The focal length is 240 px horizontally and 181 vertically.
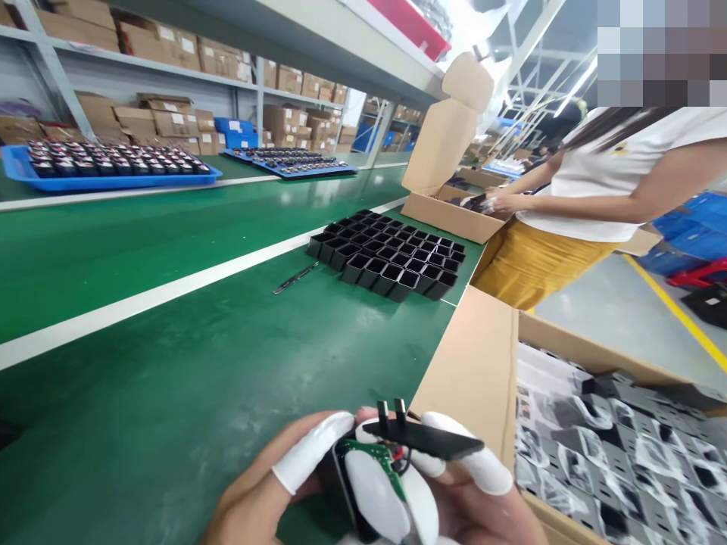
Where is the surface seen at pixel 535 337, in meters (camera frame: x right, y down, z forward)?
(0.424, 0.216, 0.662)

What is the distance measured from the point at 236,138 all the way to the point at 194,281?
3412 millimetres

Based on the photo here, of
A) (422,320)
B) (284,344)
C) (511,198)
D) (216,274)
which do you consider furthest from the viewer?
(511,198)

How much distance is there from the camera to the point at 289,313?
34.9cm

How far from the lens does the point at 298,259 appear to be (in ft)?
1.506

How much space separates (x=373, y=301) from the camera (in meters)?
0.427

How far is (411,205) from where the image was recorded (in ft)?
2.682

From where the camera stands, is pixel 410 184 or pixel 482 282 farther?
pixel 482 282

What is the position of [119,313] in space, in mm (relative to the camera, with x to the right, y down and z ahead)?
(-317, 71, 268)

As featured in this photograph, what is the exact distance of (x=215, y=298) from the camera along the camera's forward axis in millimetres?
328

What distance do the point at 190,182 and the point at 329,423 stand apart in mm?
811

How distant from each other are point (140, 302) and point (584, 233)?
1.018 meters

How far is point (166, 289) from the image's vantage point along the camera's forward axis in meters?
0.315

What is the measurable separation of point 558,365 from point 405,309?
1.637 feet

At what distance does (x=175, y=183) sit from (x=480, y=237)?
36.08 inches

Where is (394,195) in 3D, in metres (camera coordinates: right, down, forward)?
(0.231, -0.818, 1.926)

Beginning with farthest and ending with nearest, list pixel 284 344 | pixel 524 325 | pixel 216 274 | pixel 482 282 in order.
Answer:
pixel 482 282 → pixel 524 325 → pixel 216 274 → pixel 284 344

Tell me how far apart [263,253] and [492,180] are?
65.98 inches

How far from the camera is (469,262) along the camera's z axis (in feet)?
2.252

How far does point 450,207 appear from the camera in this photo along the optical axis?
78.1 centimetres

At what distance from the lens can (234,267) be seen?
390 mm

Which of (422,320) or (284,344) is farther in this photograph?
(422,320)

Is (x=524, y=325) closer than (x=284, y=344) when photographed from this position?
No
